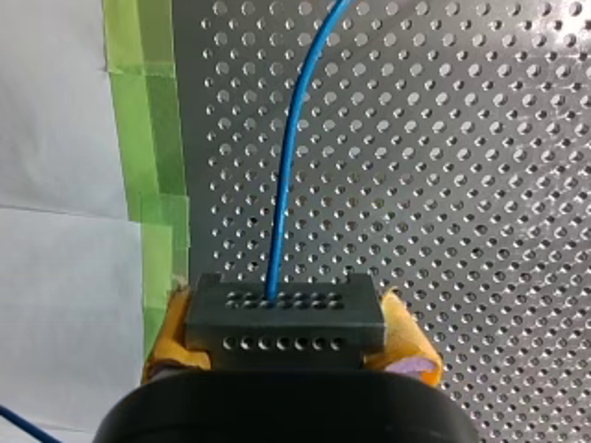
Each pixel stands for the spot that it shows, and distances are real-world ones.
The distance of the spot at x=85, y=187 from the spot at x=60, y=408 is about 25 centimetres.
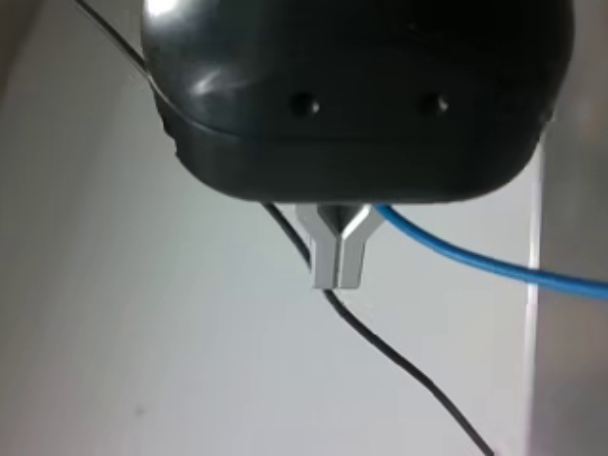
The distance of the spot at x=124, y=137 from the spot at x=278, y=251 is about 74 centimetres.
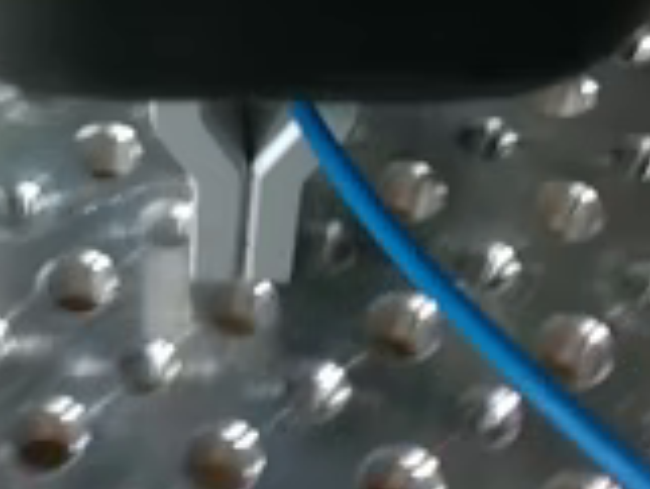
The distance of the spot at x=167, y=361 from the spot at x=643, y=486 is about 5 centimetres.
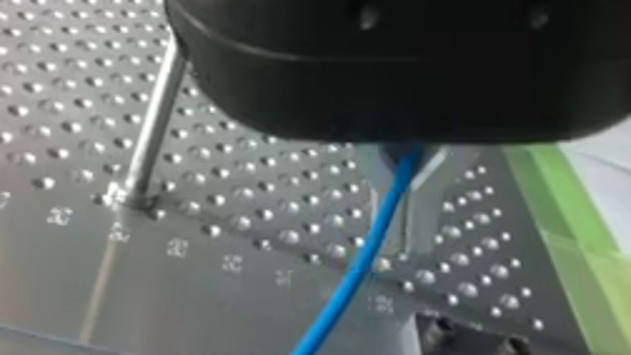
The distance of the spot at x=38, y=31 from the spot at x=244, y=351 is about 20 centimetres.
